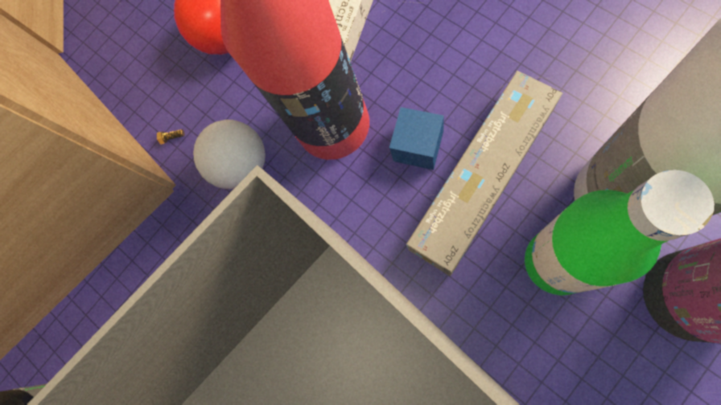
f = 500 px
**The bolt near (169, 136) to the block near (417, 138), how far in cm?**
26 cm

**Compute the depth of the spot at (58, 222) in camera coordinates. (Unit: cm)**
43 cm

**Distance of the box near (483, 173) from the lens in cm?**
44 cm

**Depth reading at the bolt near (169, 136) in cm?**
53 cm

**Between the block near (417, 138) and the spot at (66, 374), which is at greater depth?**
the block near (417, 138)

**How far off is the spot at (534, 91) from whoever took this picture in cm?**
45 cm

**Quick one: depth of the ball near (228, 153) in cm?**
45 cm

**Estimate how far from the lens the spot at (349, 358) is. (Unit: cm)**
45 cm

